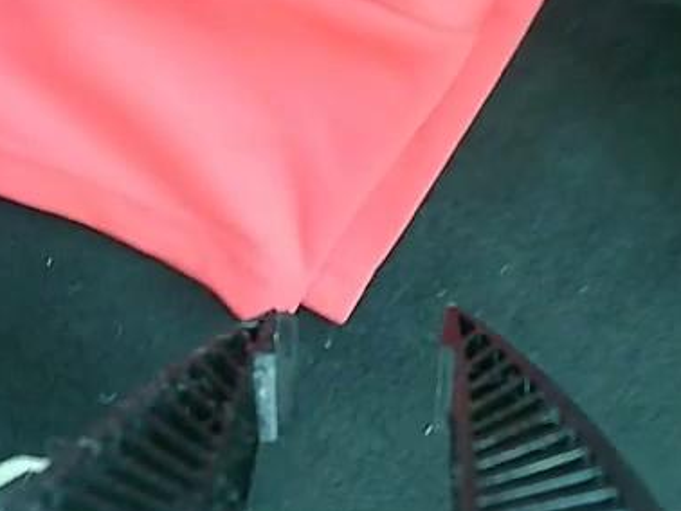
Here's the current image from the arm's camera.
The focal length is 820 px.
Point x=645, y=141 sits 21 cm from the camera.
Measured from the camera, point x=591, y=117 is 21 cm away.
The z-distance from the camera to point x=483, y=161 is 21 cm.
